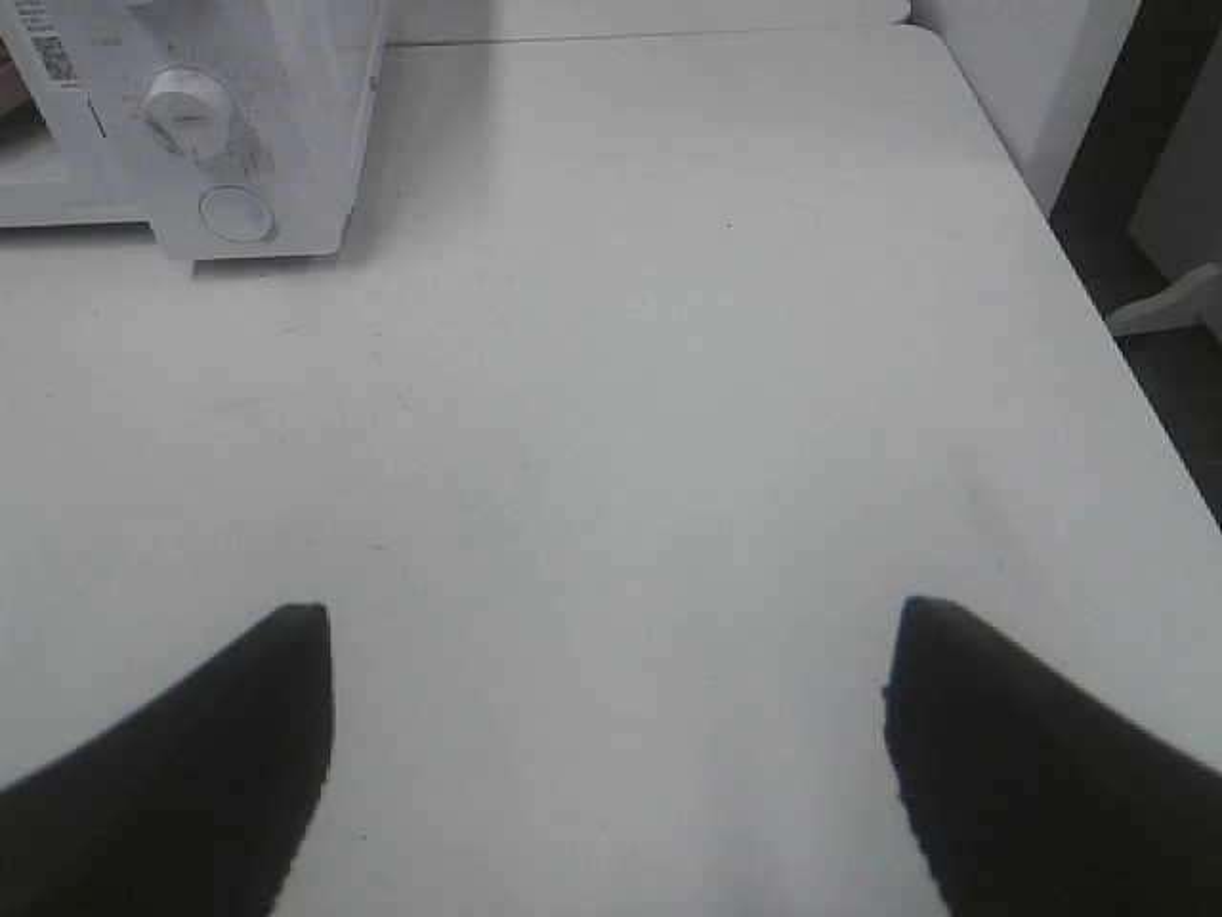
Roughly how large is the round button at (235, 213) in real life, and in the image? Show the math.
Physical span ≈ 3.5 cm
Endpoints: (201, 213), (272, 213)
Apparent span = 272 - 201 = 71 px
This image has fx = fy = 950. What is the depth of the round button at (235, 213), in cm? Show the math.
Distance from the camera = focal length · physical span / apparent span = 950 · 3.5 / 71 = 46.8 cm
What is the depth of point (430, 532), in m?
0.419
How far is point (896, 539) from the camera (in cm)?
41.5
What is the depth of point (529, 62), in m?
0.673
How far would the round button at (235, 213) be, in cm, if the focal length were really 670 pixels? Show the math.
Distance from the camera = focal length · physical span / apparent span = 670 · 3.5 / 71 = 33.0 cm
